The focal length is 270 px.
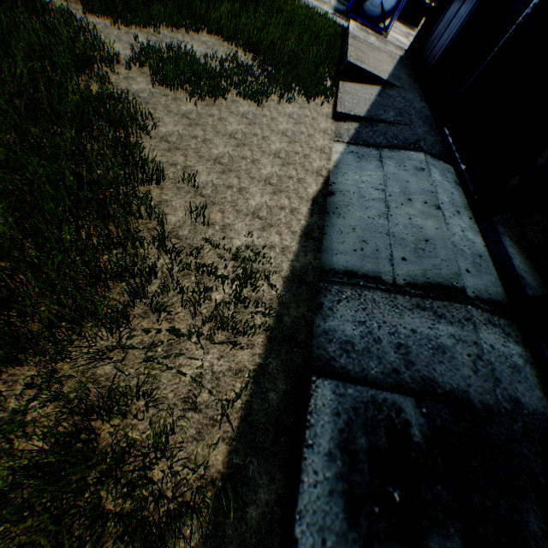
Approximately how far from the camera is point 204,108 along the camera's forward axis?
5977 millimetres

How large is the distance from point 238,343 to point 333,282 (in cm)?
190

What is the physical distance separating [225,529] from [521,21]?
37.3ft

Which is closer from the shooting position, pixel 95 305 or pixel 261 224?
pixel 95 305

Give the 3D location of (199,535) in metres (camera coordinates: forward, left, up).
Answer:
(2.28, 0.62, -2.18)

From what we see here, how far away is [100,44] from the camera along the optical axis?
18.9ft

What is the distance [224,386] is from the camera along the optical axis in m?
2.98

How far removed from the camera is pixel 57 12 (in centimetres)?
561

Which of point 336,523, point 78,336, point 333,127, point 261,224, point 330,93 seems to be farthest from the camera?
point 330,93

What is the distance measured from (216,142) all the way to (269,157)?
1.10 m

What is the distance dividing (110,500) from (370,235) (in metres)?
4.82

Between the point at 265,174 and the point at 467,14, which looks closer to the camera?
the point at 265,174

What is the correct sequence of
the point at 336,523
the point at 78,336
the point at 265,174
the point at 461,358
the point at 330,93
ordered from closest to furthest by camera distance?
the point at 336,523, the point at 78,336, the point at 461,358, the point at 265,174, the point at 330,93

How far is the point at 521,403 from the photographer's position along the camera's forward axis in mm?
3311

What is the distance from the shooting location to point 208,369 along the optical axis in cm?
303

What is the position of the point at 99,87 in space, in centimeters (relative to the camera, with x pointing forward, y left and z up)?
(491, 312, 334)

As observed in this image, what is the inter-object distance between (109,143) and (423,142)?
7.32m

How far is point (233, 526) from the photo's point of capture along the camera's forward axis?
238cm

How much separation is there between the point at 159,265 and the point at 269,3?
13335 mm

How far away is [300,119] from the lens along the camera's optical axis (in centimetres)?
719

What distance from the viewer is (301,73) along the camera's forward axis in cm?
830

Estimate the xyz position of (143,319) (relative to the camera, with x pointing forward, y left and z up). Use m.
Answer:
(3.10, 1.48, -0.52)

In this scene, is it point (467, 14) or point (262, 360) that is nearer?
point (262, 360)
